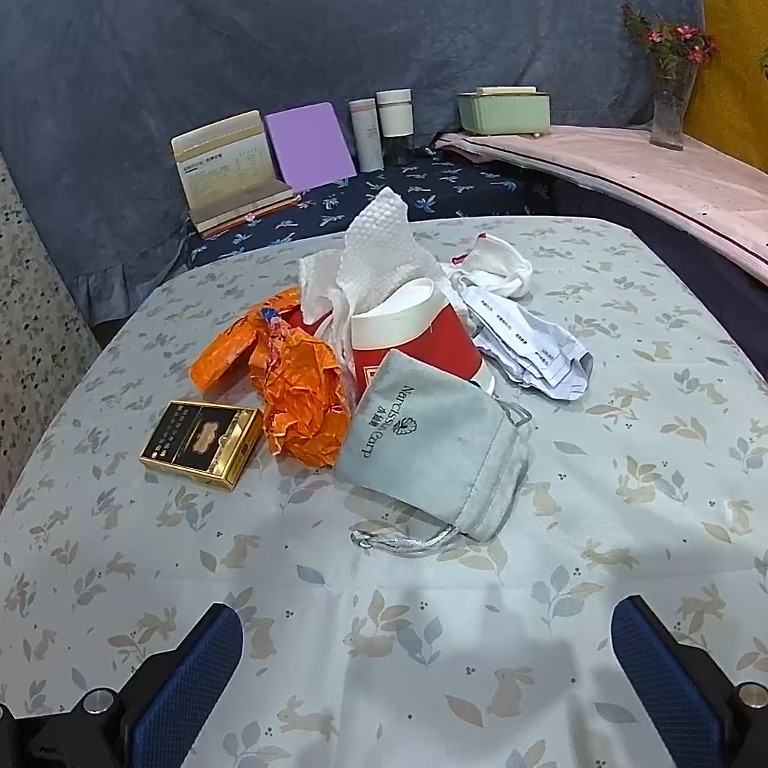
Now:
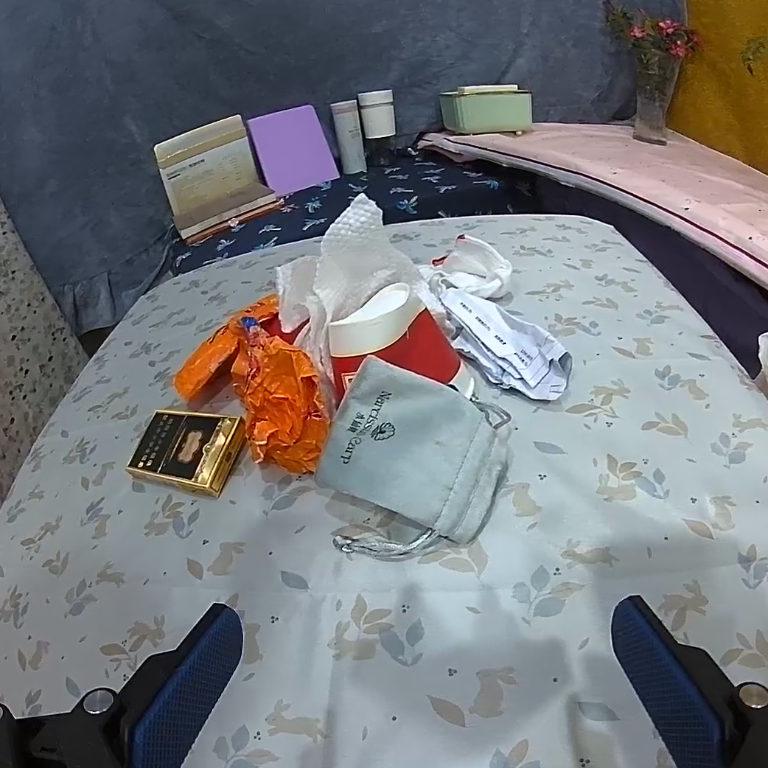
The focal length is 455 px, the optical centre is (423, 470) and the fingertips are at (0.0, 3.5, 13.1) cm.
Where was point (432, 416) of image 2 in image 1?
[454, 412]
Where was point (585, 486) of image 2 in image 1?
[605, 487]
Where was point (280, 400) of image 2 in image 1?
[301, 393]
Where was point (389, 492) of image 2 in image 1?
[409, 488]
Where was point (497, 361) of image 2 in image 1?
[517, 360]
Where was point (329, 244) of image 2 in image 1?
[353, 237]
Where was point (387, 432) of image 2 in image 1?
[409, 427]
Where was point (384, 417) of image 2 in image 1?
[406, 412]
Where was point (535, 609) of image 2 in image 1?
[554, 609]
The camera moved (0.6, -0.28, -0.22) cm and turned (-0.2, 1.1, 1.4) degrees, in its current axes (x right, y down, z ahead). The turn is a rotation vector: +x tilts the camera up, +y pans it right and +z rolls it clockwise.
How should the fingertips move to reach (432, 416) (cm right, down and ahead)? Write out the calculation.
Same point in image 1: (454, 412)
Lens distortion: small
Corrected for the turn = (454, 412) rotated by (0.2, -1.1, -1.4) degrees = (444, 410)
Parallax in x = 444 − 432 = 12 px
Pixels from centre = 444 − 423 = 21 px
Depth = (focal length × move right − pixels from centre × move ahead) ÷ parallax = (455 × 0.6 − 21 × (-0.22)) ÷ 12 = (273 − (-4.62)) ÷ 12 = 277.62 ÷ 12 = 23.1 cm
Right of the camera = (x − centre x) × depth ÷ focal length = (432 − 423) × 23.1 ÷ 455 = 0.5 cm
Down from the camera = (y − centre y) × depth ÷ focal length = (416 − 470) × 23.1 ÷ 455 = -2.7 cm
From the fingertips = (right, down, depth) − fingertips = (0.5, -2.7, 23.1) − (0.0, 3.5, 13.1) = (0.5, -6.2, 10.0) cm
Is that point where the fingertips would close? no
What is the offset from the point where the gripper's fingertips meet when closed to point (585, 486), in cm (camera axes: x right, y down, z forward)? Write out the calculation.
Same point in image 1: (605, 487)
Lens distortion: too large to triangulate
Depth ≈ 24.6 cm
Right of the camera ≈ 9.2 cm
Down from the camera ≈ 0.9 cm
From the fingertips = (right, down, depth) − fingertips = (9.2, 0.9, 24.6) − (0.0, 3.5, 13.1) = (9.2, -2.6, 11.5) cm
Is that point where the fingertips would close? no
